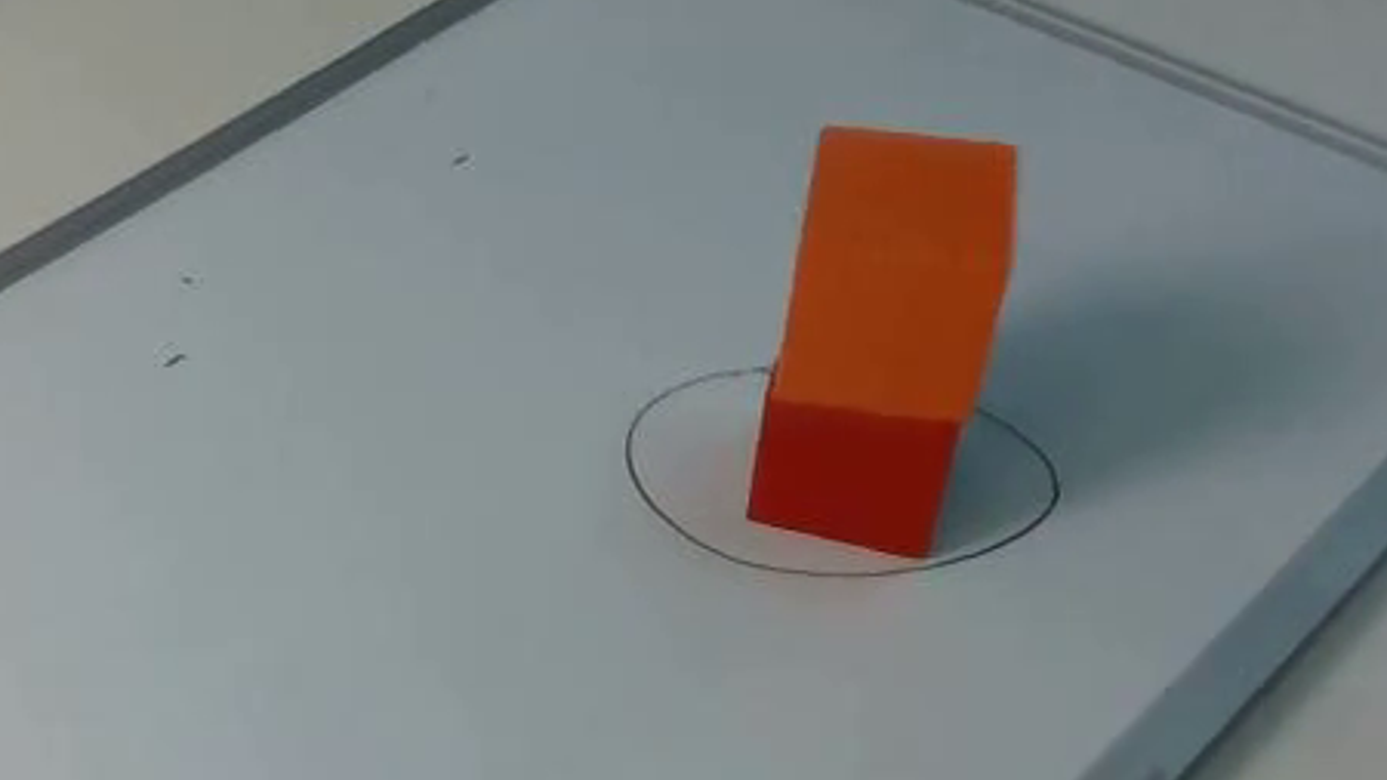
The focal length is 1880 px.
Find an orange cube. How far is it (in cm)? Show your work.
Location: (907, 229)
Edges: (845, 539), (928, 138)
Apparent size = √((928 - 845)² + (539 - 138)²) = 409 px
Physical size ≈ 10.9 cm
Distance = focal length × physical size / apparent size = 1880 × 10.9 / 409 = 50.1 cm
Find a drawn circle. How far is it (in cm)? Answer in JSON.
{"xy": [688, 445], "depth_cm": 55.9}
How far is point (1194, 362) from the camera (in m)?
0.58
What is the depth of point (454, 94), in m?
0.70
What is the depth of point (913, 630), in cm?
50.8
